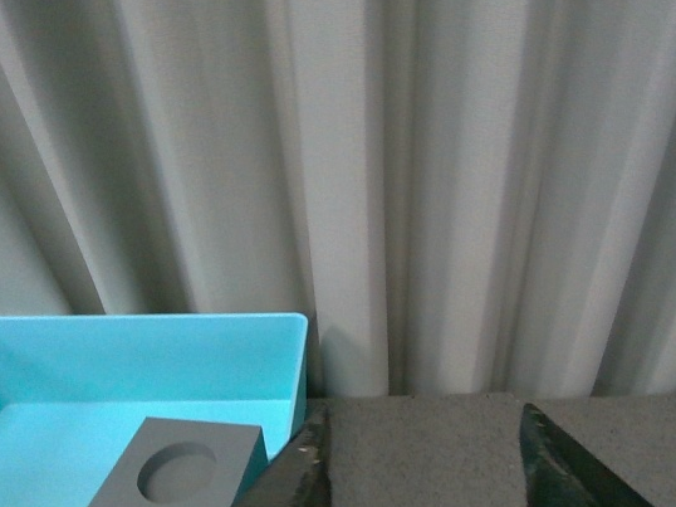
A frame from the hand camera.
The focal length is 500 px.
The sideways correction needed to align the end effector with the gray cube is 14.4 centimeters to the left.
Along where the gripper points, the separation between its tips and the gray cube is 15.9 centimeters.
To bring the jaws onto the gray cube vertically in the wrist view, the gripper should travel 20.3 centimeters down.
